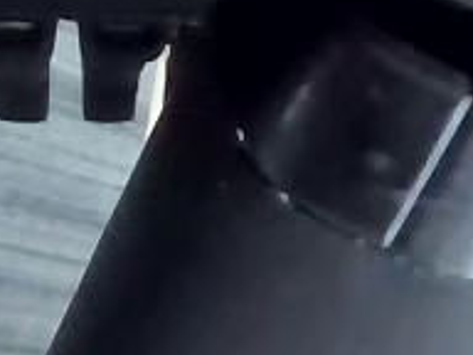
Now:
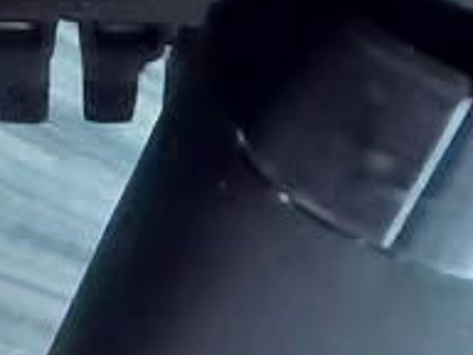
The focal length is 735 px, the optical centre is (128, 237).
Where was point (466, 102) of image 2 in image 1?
on the gripper
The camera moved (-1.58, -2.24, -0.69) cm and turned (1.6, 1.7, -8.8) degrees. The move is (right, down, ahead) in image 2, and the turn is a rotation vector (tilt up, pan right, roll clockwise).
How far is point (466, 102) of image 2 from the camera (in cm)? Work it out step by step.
In image 1: it moves with the camera, so can't triangulate
Estimated depth: about 4.2 cm
